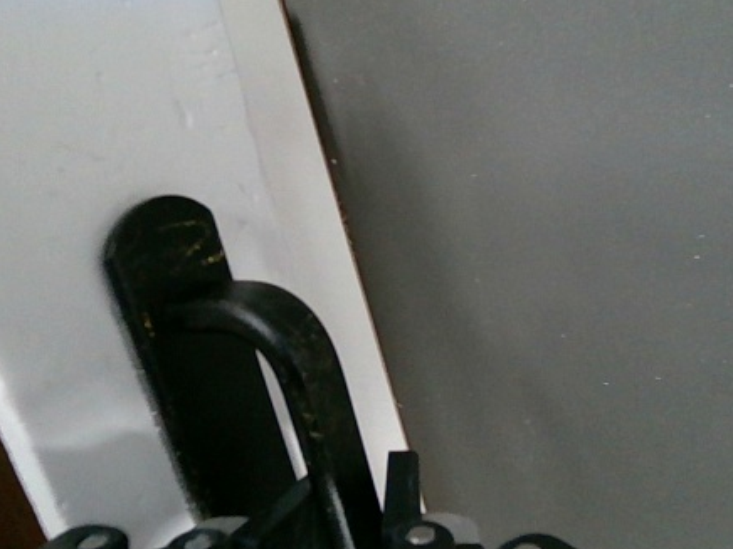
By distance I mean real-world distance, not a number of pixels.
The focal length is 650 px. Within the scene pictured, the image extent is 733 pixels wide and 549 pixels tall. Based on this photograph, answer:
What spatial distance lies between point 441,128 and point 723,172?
11.2 centimetres

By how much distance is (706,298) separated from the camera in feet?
0.829

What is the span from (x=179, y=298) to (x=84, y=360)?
2.4 cm

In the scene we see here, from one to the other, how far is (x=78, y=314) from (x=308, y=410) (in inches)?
2.10

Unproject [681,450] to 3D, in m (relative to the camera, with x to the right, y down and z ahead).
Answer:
(0.140, 0.078, 0.280)

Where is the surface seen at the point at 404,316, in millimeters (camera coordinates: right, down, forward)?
(19, 21, 319)

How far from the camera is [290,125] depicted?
0.280m

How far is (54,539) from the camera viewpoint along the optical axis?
12.1 centimetres

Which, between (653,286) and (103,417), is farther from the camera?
(653,286)

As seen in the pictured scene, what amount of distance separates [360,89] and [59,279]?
7.11 inches

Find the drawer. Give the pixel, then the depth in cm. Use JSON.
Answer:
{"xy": [49, 198], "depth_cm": 13.8}

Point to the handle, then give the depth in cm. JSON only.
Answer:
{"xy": [284, 368], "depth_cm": 13.4}

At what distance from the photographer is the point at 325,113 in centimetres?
29.9

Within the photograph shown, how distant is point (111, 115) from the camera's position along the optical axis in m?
0.151

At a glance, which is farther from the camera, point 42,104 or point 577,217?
point 577,217

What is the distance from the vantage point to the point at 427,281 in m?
0.306

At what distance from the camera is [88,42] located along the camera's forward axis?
0.147 metres

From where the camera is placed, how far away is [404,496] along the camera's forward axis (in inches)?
5.39

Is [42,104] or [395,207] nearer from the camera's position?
[42,104]
